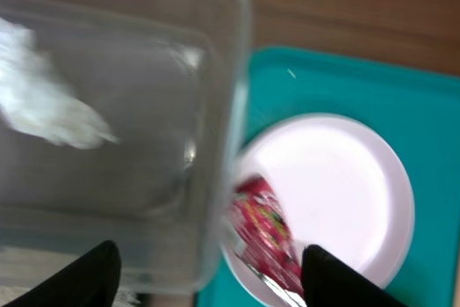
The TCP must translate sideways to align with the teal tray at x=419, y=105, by 0.215 m to the right.
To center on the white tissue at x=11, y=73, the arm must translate left.
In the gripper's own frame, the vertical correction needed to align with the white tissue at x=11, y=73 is 0.033 m up.
